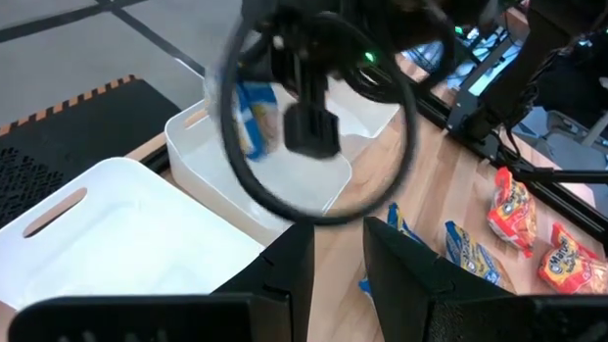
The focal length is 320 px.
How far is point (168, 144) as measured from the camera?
1.163 feet

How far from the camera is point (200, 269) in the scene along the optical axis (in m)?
0.342

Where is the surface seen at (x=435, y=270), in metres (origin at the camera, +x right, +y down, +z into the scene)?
(0.028, 0.021, 0.067)

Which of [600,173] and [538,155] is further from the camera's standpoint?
[538,155]

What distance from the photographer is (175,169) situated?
14.80 inches

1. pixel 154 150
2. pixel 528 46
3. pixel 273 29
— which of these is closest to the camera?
pixel 273 29

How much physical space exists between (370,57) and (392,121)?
18.20 inches

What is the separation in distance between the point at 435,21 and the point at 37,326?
0.748ft

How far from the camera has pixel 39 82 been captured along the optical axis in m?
1.361

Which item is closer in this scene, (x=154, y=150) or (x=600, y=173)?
(x=154, y=150)

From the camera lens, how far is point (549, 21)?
15.16 inches

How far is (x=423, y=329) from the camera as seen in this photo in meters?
0.062

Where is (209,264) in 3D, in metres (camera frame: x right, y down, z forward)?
(-0.105, 0.103, 0.349)

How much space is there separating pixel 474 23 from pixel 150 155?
0.357 m

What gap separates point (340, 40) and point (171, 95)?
61.97 inches

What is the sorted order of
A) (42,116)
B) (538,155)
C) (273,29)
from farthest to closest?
1. (42,116)
2. (538,155)
3. (273,29)

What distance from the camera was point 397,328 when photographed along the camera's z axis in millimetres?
75

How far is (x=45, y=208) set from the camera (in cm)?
24.9

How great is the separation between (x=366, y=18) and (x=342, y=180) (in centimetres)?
21.9

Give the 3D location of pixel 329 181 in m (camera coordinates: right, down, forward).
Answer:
(0.037, 0.016, 0.455)

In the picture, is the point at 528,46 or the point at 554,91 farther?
the point at 554,91

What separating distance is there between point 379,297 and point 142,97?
1680 mm

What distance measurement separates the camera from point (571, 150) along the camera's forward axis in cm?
228.5
